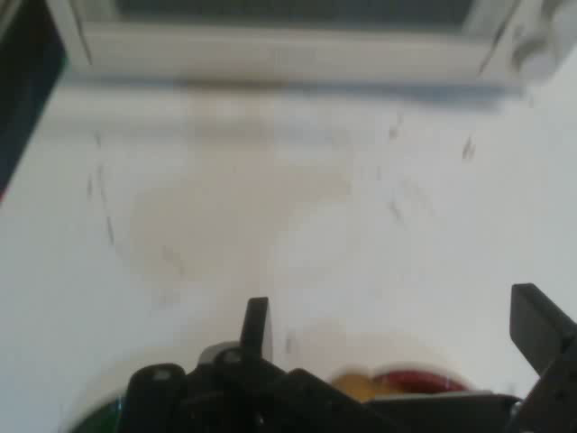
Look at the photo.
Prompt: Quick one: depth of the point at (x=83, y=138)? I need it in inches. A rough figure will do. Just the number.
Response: 21

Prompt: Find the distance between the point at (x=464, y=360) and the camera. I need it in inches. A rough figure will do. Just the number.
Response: 18

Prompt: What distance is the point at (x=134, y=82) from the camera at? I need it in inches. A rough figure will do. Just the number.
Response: 22

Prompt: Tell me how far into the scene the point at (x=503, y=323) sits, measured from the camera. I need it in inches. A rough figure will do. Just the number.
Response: 19

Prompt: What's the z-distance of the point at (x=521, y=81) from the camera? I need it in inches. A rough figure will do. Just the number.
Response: 22

